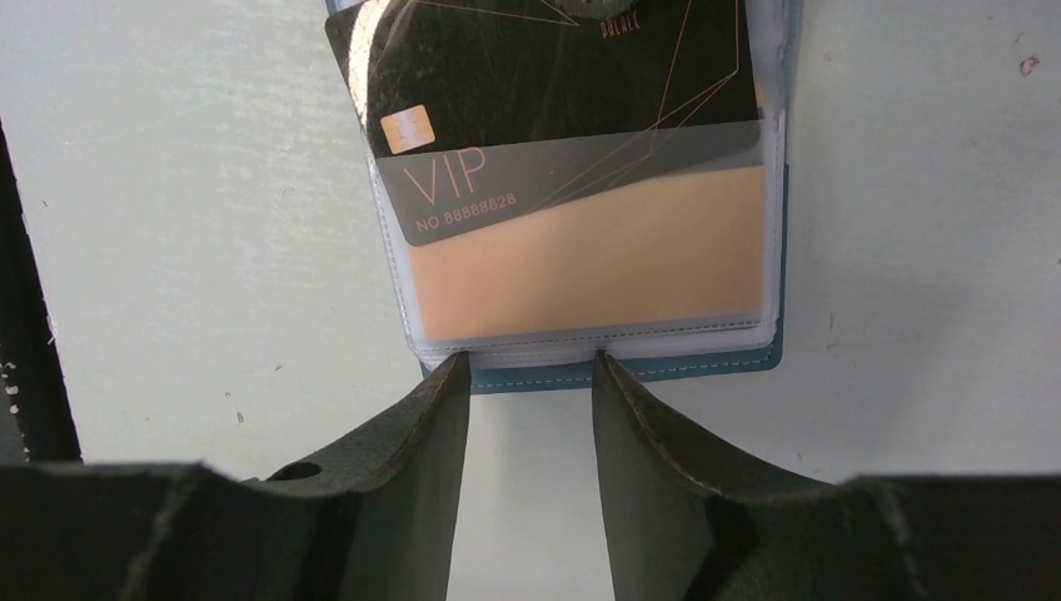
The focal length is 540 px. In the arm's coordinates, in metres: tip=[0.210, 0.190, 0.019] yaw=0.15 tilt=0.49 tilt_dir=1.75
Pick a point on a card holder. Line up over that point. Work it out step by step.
Card holder: pixel (576, 137)
Spot straight below the gripper: (529, 362)
Error right in the image ≈ 0.010 m
Error up in the image ≈ 0.061 m
Image right, in the arm's axes = (cos(yaw), sin(yaw)) = (cos(0.15), sin(0.15)) = (0.989, 0.149)
Image up, in the arm's axes = (-sin(yaw), cos(yaw)) = (-0.149, 0.989)
Move = error right · image right + error up · image up = 0.010 · (0.989, 0.149) + 0.061 · (-0.149, 0.989) = (0.001, 0.062) m
Target = tip + move = (0.210, 0.190) + (0.001, 0.062) = (0.211, 0.252) m
Distance to move = √(0.001² + 0.062²) = 0.062 m
Lined up already (within 0.02 m)? 0.062 ≥ 0.02, so no
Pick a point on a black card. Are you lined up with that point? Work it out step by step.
Black card: pixel (532, 107)
Spot straight below the gripper: (529, 362)
Error right in the image ≈ 0.001 m
Error up in the image ≈ 0.067 m
Image right, in the arm's axes = (cos(yaw), sin(yaw)) = (cos(0.15), sin(0.15)) = (0.989, 0.149)
Image up, in the arm's axes = (-sin(yaw), cos(yaw)) = (-0.149, 0.989)
Move = error right · image right + error up · image up = 0.001 · (0.989, 0.149) + 0.067 · (-0.149, 0.989) = (-0.009, 0.066) m
Target = tip + move = (0.210, 0.190) + (-0.009, 0.066) = (0.201, 0.256) m
Distance to move = √((-0.009)² + 0.066²) = 0.067 m
Lined up (within 0.02 m)? 0.067 ≥ 0.02, so no
